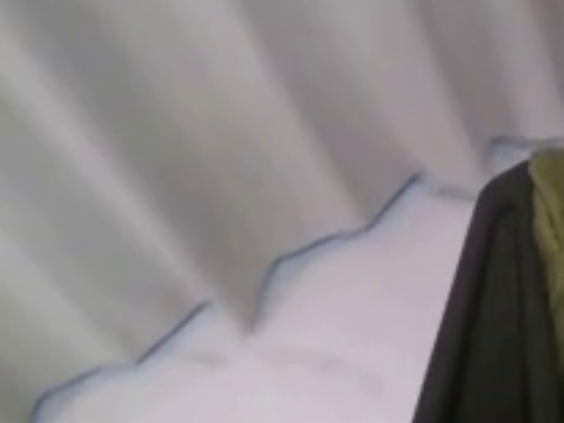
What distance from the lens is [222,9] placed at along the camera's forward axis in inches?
46.08

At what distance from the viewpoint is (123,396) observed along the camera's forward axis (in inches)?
56.70

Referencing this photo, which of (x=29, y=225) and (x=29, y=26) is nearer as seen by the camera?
(x=29, y=26)

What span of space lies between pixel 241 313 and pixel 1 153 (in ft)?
1.332

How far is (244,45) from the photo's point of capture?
120.4cm

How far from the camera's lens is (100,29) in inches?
45.75

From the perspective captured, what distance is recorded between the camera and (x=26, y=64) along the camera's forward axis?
1122 millimetres

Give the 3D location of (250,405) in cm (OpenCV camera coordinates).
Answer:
(-3.8, 27.8, 131.6)

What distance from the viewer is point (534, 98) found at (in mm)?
1342

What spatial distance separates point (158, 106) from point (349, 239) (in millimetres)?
388

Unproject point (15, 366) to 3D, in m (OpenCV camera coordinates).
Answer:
(-0.387, 0.233, 1.448)

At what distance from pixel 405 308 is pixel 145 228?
38.2 centimetres

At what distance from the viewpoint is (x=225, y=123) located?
1.297 metres

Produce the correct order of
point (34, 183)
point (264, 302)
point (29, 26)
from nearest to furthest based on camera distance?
1. point (29, 26)
2. point (34, 183)
3. point (264, 302)

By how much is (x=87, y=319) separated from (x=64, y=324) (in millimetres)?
34

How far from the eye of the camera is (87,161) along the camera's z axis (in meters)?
1.219

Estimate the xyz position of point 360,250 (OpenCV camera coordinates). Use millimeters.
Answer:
(132, 62, 1431)

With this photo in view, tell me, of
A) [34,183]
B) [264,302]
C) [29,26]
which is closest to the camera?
[29,26]

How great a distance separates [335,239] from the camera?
4.794 feet

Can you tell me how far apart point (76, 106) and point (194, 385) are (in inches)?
18.26

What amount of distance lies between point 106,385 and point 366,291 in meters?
0.433
